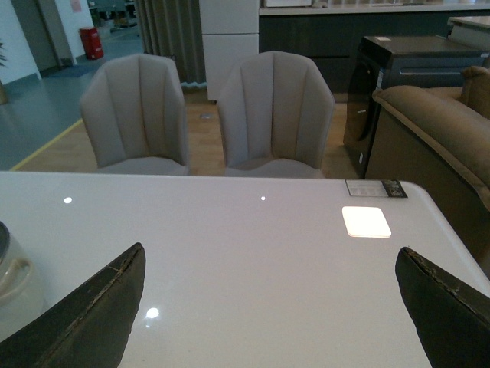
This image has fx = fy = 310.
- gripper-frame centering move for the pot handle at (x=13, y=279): left 302 mm; down 222 mm
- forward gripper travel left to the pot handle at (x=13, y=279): 195 mm
